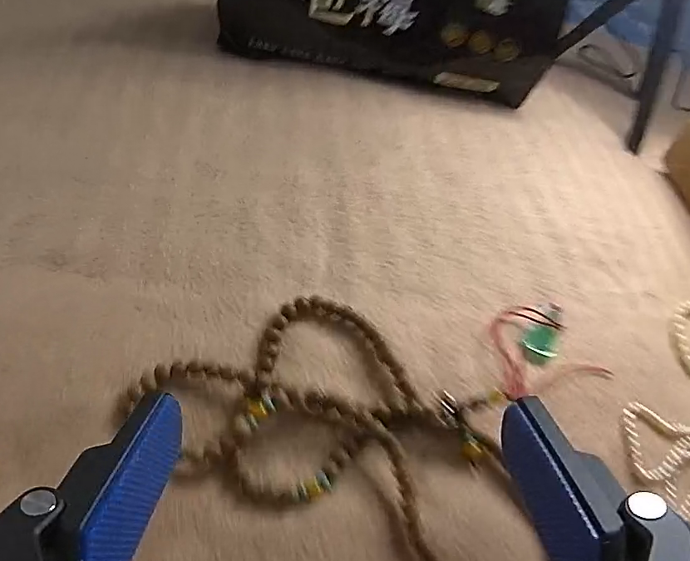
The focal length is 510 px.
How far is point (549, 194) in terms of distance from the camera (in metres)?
0.302

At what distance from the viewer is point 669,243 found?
1.015ft

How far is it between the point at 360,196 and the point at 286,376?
0.109 meters

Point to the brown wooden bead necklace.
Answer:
(335, 449)

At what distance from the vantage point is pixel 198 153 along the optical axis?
0.253 metres

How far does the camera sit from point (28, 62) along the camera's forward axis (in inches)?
10.61

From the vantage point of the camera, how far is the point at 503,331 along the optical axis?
0.231m

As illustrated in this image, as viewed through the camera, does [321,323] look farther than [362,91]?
No

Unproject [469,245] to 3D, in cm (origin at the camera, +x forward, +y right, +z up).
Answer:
(25.9, 6.4, 1.8)

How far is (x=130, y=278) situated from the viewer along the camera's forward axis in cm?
20.3

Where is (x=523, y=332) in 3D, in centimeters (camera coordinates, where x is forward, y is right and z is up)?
(23.4, 8.5, -2.5)

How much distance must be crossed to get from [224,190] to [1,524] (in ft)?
0.653

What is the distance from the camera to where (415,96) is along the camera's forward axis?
0.332 meters

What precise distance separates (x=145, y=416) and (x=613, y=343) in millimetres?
233

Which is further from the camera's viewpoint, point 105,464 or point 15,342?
point 15,342

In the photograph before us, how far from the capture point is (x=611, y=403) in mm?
220

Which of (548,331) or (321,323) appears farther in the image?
(548,331)

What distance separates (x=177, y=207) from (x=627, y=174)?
0.321 meters
